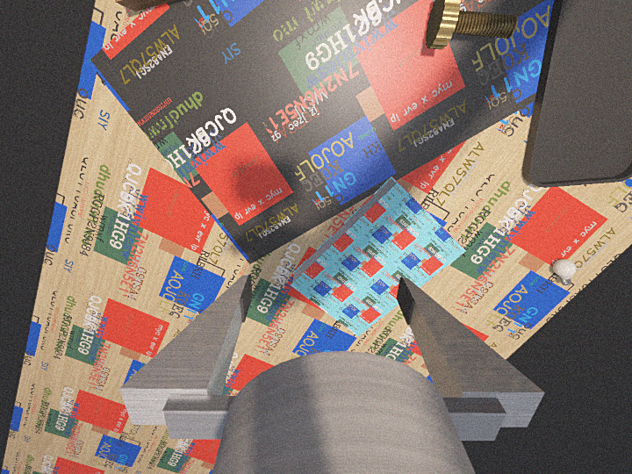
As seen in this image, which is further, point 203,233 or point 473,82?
point 203,233

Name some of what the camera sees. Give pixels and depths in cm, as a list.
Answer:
- book (375, 258): 40.0 cm
- bulb (564, 270): 41.7 cm
- tray (583, 97): 34.6 cm
- bolt (465, 24): 29.6 cm

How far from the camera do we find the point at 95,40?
33.6cm

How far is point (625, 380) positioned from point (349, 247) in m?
2.207

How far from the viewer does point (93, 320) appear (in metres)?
0.495

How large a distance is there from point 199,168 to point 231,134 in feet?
0.201

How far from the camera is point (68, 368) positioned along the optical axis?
54.0cm

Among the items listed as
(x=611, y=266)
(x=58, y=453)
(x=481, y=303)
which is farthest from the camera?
(x=611, y=266)

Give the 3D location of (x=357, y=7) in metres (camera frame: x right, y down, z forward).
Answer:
(0.044, -0.241, 0.318)

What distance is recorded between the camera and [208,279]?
459 mm

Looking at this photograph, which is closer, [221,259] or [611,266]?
[221,259]

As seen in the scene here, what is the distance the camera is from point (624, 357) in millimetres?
1586

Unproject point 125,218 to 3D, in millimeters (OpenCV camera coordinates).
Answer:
(-265, -26, 421)

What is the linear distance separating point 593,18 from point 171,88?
46.2 centimetres

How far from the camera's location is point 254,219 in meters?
0.417

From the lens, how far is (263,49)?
335 mm

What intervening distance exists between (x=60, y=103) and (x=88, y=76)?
1091mm

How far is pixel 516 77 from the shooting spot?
342 millimetres
